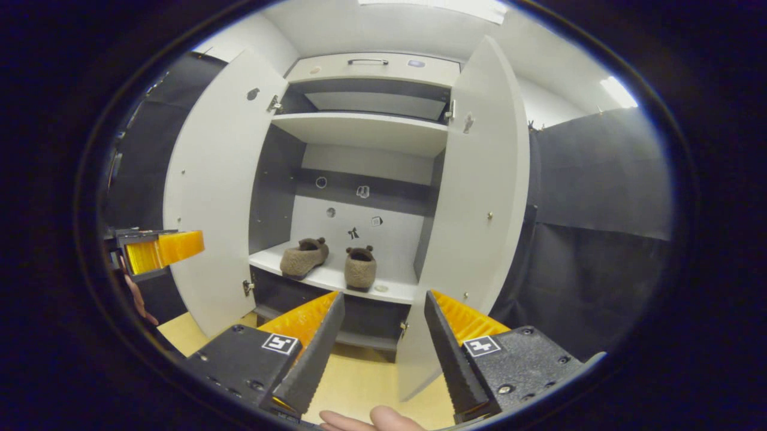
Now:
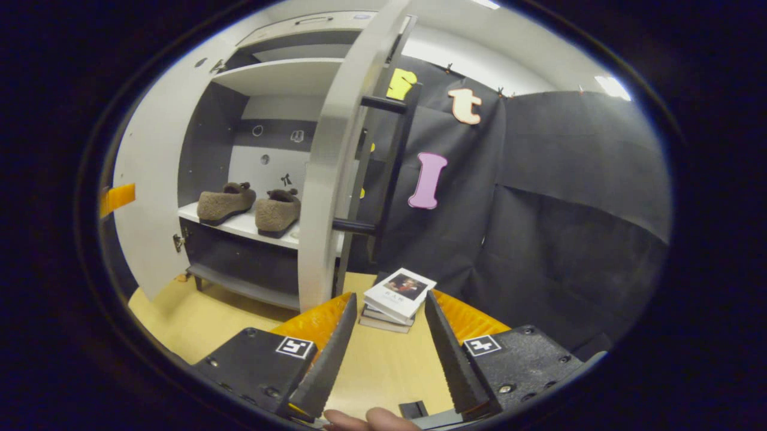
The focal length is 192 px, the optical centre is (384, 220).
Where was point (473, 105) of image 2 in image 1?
hidden
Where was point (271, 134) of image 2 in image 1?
[335, 188]
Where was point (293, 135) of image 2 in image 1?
[358, 190]
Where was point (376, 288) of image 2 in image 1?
hidden
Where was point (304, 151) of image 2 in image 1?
[369, 206]
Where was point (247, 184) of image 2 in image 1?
[322, 239]
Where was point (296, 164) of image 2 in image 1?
[362, 219]
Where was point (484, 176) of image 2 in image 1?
[526, 215]
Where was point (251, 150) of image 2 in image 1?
[316, 202]
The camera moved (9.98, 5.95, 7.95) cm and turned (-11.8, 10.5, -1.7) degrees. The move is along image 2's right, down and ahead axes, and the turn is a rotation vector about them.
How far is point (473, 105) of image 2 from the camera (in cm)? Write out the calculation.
In image 1: hidden, so can't triangulate
Depth by eye ~ 75.7 cm
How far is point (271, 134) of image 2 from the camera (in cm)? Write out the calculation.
In image 1: (335, 188)
Lens distortion: too large to triangulate
Depth by eye ~ 51.7 cm
